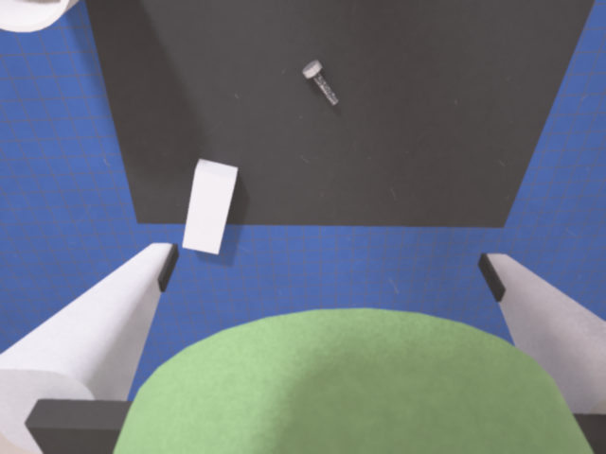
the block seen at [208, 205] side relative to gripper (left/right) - left
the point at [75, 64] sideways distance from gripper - left by 18.6 cm
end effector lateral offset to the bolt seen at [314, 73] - left by 0.2 cm
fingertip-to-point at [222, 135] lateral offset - left by 8.0 cm
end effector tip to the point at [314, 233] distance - 29.2 cm
